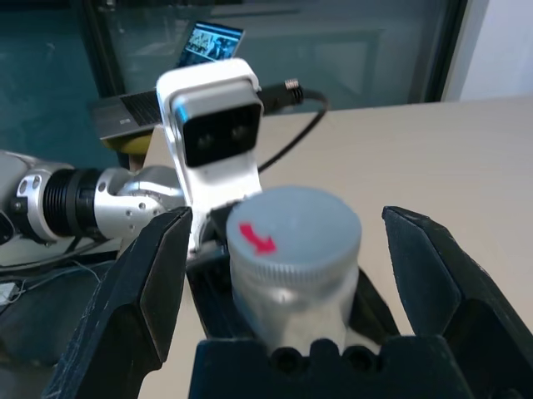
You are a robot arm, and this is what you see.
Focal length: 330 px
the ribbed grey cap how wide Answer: 5.2 cm.
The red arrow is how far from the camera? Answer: 12.6 cm.
